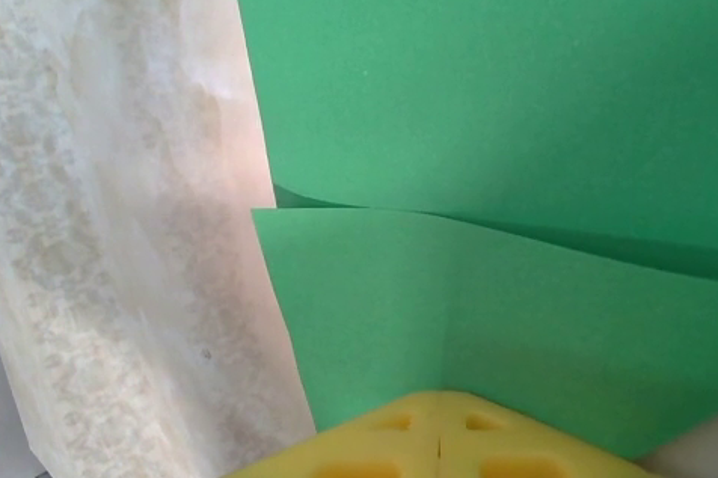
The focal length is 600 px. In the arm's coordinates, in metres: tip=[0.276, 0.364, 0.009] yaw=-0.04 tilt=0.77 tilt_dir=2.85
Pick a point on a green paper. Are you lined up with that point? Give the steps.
Green paper: pixel (403, 303)
Going straight down, the gripper lands at: (448, 418)
Error right in the image ~ -0.009 m
Error up in the image ~ 0.018 m
Image right, in the arm's axes = (cos(yaw), sin(yaw)) = (cos(-0.04), sin(-0.04)) = (0.999, -0.040)
Image up, in the arm's axes = (-sin(yaw), cos(yaw)) = (0.040, 0.999)
Move = error right * image right + error up * image up = -0.009 * (0.999, -0.040) + 0.018 * (0.040, 0.999) = (-0.008, 0.018) m
Target = tip + move = (0.276, 0.364) + (-0.008, 0.018) = (0.268, 0.382) m
Distance to move = sqrt((-0.008)**2 + 0.018**2) = 0.01970 m
Lined up (within 0.02 m)? 0.01970 < 0.02, so yes
